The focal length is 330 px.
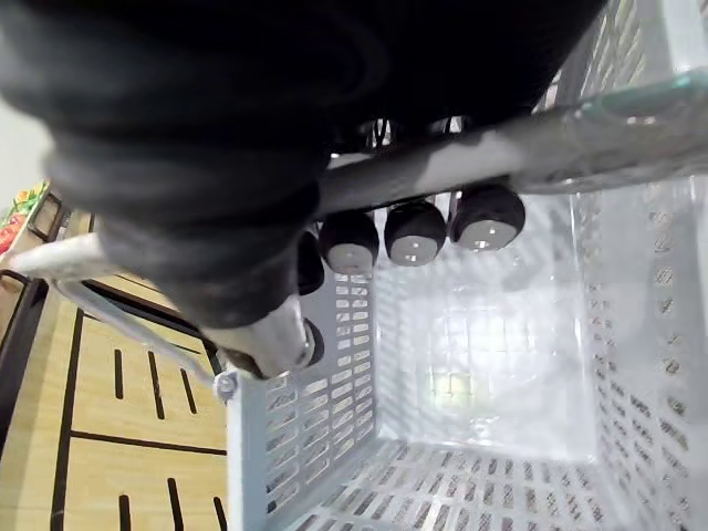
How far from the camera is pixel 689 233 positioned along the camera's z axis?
0.325ft

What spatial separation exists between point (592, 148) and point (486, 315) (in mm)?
267

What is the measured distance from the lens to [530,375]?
0.292 m

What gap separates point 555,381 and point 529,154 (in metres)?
0.276

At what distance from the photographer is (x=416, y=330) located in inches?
13.45

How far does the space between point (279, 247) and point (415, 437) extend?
31.8 cm

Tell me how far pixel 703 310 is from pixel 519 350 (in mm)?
213

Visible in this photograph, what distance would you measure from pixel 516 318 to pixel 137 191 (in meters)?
0.316

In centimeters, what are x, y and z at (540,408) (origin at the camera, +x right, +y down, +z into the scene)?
(16.5, 10.9, 28.0)

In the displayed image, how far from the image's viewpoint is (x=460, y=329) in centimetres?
32.3

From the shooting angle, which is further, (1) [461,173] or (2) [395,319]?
(2) [395,319]

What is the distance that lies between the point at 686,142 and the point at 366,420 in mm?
304

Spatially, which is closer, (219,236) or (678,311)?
(219,236)

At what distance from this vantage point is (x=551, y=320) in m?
0.286

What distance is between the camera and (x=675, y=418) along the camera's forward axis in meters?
0.109

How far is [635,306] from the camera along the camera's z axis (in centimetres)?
14.0

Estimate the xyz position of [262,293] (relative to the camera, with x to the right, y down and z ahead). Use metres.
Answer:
(-0.016, 0.003, 0.067)

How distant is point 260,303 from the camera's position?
69 millimetres

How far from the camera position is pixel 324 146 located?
5.8 centimetres

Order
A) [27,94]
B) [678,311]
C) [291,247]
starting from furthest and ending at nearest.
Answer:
[678,311]
[291,247]
[27,94]

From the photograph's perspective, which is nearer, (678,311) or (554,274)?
(678,311)

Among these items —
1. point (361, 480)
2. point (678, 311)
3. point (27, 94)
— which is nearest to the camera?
point (27, 94)

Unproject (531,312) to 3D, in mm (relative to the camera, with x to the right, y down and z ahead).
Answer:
(166, 30, 294)
